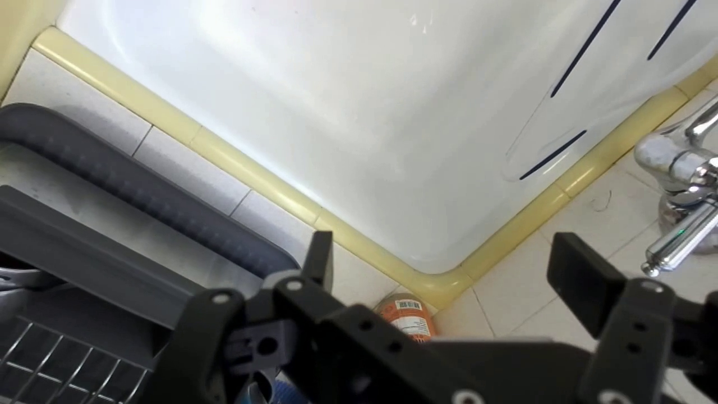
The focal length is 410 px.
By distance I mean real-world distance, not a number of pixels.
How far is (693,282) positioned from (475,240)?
225 mm

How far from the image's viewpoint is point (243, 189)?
0.432 m

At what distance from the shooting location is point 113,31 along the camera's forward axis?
398mm

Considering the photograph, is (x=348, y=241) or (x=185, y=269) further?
(x=348, y=241)

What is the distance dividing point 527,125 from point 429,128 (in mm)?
135

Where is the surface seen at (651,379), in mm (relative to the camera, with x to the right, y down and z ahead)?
(52, 31, 73)

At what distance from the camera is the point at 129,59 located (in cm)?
40.4

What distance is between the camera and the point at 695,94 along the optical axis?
42.3 cm

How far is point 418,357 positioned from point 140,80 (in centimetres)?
42.6

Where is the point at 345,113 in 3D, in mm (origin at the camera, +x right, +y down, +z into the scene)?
(-23, -123, 560)

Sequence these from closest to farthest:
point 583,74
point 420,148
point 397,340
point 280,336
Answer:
point 397,340, point 280,336, point 583,74, point 420,148

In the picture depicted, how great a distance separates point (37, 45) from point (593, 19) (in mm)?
536

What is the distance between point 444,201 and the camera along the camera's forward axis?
0.563 m

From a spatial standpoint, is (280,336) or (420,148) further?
(420,148)

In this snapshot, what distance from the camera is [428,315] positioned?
1.657 ft

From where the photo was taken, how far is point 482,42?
53.0 cm

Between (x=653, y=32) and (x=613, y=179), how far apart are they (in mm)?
148

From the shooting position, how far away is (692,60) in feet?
1.284

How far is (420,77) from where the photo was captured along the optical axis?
0.546m

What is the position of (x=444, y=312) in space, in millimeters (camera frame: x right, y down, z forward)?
(107, 141, 533)

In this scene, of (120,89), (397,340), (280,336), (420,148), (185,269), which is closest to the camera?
(397,340)

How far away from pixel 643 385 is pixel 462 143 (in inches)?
21.09

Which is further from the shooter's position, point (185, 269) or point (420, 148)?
point (420, 148)
